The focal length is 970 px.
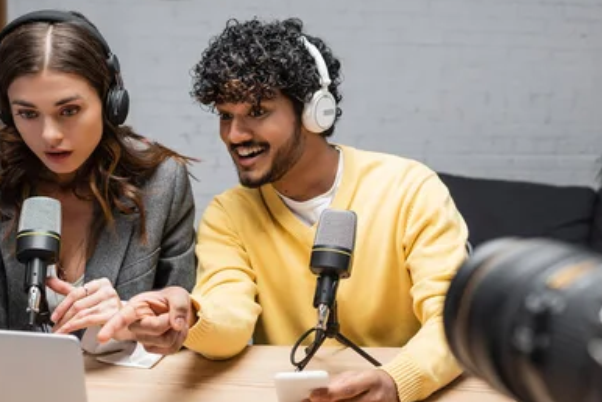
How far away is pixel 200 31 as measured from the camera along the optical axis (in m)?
3.89

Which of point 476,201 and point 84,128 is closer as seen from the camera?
point 84,128

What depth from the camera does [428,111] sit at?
4064mm

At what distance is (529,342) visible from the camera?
675mm

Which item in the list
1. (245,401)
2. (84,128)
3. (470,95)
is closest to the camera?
(245,401)

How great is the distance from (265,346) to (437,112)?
2548 mm

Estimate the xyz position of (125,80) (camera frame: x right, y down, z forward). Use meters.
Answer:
(-0.69, -0.47, 3.87)

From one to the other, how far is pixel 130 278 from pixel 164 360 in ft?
0.83

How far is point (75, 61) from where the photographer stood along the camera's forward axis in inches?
68.0

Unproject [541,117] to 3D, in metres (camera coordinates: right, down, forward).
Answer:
(1.02, -0.36, 4.11)

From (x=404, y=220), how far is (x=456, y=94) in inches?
90.2

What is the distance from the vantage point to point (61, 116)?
171 centimetres

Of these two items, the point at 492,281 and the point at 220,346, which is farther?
the point at 220,346

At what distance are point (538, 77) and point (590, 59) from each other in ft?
0.78

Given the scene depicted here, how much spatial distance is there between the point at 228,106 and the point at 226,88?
34mm

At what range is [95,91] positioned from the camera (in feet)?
5.81

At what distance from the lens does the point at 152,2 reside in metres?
3.84

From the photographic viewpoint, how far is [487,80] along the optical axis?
406 cm

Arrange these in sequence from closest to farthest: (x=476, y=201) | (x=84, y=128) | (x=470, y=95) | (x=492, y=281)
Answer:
(x=492, y=281), (x=84, y=128), (x=476, y=201), (x=470, y=95)

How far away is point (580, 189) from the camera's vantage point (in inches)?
132

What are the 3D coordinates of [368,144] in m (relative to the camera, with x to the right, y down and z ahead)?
(0.28, -0.24, 4.07)

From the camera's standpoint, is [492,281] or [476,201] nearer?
[492,281]

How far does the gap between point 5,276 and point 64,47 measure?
0.43 meters
